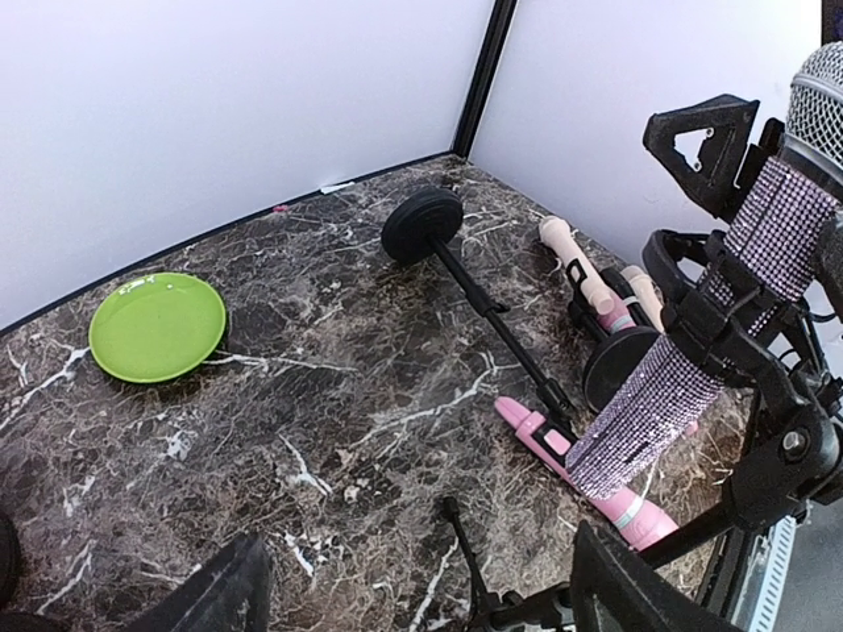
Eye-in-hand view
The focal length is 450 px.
Please report the left/right offset of the green plate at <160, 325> from the gripper.
Left: 26.8cm.

fingertips to the pink microphone at <642, 523>, forward component along the gripper's pointing direction only?
17.9cm.

For the pink microphone at <642, 523>, what's the left/right correction for the gripper?
Right: 20.7cm.

How far in front of the end effector tip, along its axis, is the green plate?
32.2cm.

